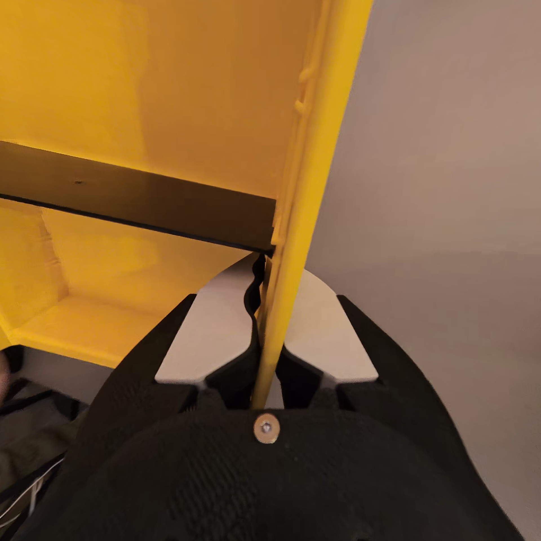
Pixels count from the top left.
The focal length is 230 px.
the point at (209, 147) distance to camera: 13.8 cm
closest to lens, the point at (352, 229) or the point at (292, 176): The point at (292, 176)
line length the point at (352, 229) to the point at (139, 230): 20.5 cm
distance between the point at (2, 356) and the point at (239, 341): 71.1 cm
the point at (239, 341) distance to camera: 7.5 cm
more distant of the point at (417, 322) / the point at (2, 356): The point at (2, 356)
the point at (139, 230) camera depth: 17.1 cm
